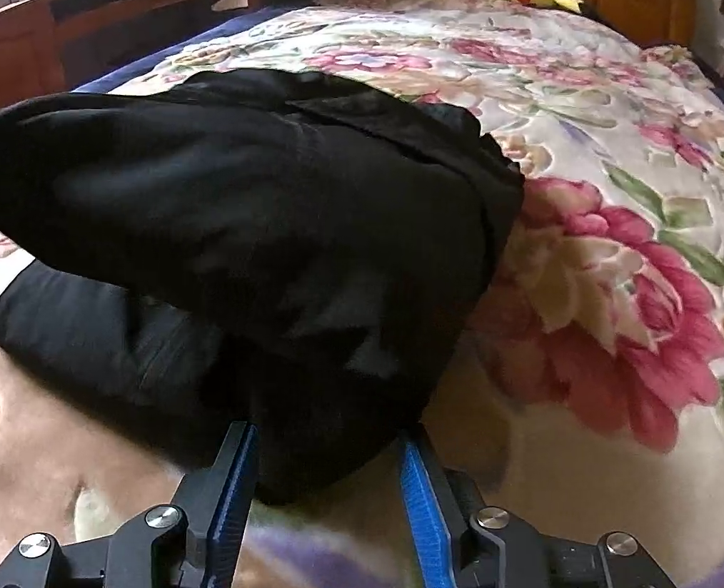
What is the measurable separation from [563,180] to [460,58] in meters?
0.499

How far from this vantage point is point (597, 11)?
3.581 ft

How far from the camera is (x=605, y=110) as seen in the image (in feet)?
1.972

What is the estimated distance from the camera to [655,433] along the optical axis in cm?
21.9

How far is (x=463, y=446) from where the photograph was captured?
21.3 centimetres

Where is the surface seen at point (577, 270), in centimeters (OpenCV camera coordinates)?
(17.1, -2.0, 32.4)

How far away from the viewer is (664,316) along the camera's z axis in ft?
0.962

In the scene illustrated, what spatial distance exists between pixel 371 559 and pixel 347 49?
0.849 metres

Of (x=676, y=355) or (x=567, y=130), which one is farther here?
(x=567, y=130)

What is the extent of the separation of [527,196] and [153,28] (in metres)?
1.489

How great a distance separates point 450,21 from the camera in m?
1.095

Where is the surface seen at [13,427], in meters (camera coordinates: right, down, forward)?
(-0.208, 0.077, 0.197)

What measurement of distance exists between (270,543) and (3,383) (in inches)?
8.27

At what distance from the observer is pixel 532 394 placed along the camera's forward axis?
0.237 m

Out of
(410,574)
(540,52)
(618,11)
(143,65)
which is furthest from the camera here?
(618,11)

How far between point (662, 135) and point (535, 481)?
0.642 metres

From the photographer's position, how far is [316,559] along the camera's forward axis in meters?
0.165

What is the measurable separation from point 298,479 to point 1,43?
1.278 metres

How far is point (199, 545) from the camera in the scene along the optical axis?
0.207ft

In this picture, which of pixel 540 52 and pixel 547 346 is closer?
pixel 547 346

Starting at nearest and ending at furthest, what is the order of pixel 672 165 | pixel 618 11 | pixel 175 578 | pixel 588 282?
pixel 175 578 → pixel 588 282 → pixel 672 165 → pixel 618 11

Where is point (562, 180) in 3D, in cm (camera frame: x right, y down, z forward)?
(21.2, -12.1, 42.7)
